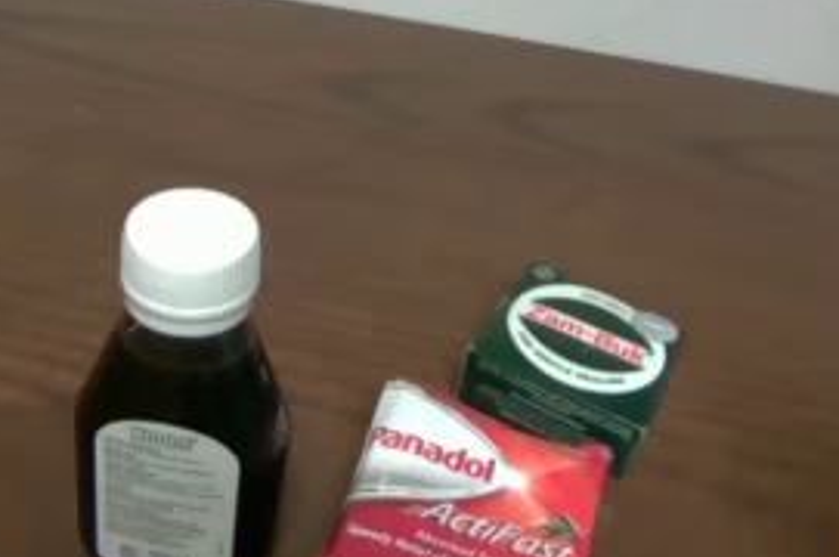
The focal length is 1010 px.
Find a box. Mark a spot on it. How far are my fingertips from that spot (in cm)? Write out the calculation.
Where the fingertips would meet: at (418, 552), depth ≈ 9.5 cm
Box: at (568, 363), depth ≈ 33.1 cm
Forward = object depth - fingertip depth = 33.1 - 9.5 = 23.6 cm
Right of the fingertips ≈ 4.7 cm
Down from the fingertips ≈ 2.1 cm
Total distance = √(forward² + right² + down²) = √(23.6² + 4.7² + 2.1²) = 24.2 cm
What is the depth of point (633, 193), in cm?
48.7
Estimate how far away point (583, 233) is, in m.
0.449
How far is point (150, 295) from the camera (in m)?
0.215
